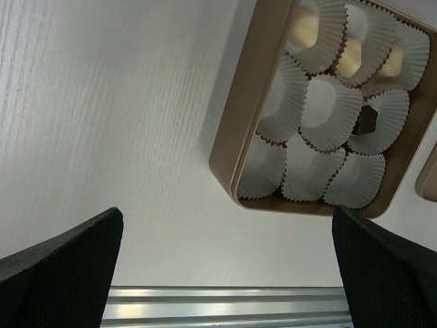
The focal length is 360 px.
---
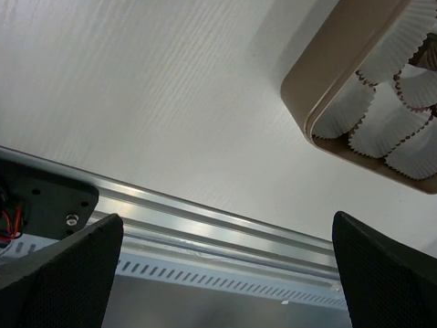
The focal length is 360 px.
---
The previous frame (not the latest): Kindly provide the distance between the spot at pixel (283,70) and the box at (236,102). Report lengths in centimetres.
5.0
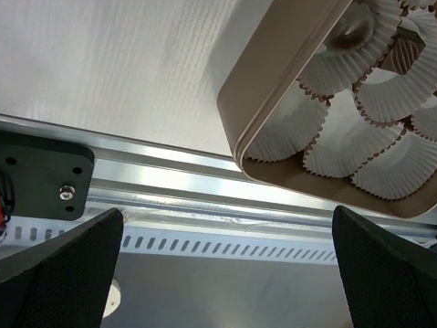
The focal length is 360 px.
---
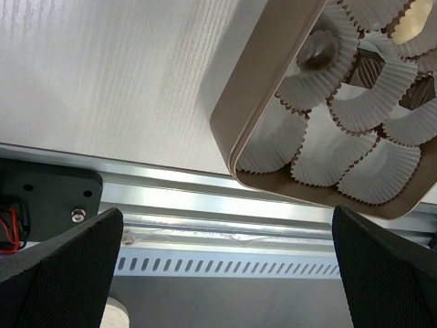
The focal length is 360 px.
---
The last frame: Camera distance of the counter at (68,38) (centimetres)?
21.6
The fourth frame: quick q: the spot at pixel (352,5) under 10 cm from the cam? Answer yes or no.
no
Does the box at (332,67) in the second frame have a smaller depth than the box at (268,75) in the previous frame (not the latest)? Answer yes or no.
no
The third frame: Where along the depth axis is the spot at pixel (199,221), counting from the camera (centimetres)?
32.2
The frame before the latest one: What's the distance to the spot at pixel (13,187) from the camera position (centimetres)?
24.7
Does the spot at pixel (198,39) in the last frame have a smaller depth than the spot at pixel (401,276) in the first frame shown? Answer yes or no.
no
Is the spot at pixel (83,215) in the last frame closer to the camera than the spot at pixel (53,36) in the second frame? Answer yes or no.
no
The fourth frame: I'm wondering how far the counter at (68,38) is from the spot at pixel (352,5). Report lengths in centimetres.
18.1
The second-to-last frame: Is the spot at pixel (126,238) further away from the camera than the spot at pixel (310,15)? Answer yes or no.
yes
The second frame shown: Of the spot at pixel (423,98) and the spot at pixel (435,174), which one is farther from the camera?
spot at pixel (435,174)
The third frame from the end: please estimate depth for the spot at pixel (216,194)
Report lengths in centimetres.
35.6
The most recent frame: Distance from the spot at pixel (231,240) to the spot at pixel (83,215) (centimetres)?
14.3
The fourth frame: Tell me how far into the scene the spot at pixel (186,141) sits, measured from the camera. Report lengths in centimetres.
27.8
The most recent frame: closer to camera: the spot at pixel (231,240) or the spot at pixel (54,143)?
spot at pixel (54,143)
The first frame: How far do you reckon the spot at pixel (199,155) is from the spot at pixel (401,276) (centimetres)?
25.2
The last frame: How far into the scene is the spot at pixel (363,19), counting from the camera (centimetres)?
22.8
